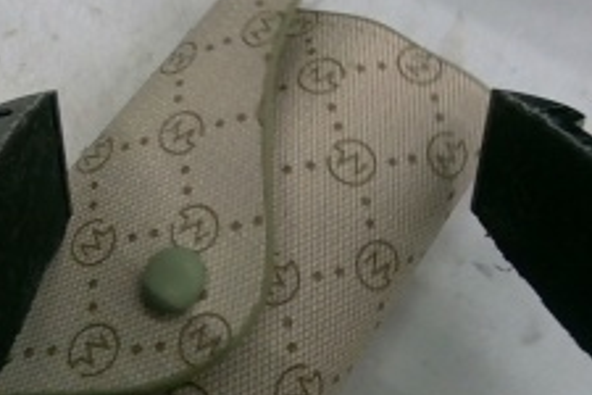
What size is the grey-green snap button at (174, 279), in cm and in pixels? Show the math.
Physical size ~ 1.0 cm
Edge pixels: (174, 248), (174, 312)
Size in pixels = 312 - 248 = 64 px
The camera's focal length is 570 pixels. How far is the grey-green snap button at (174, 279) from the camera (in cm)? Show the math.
Distance from the camera = focal length * physical size / size in pixels = 570 * 1.0 / 64 = 8.9 cm
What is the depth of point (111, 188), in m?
0.093
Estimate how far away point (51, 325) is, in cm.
8.6
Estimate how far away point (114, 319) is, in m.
0.087
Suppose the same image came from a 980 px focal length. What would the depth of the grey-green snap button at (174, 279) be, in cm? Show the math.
Distance from the camera = focal length * physical size / size in pixels = 980 * 1.0 / 64 = 15.3 cm
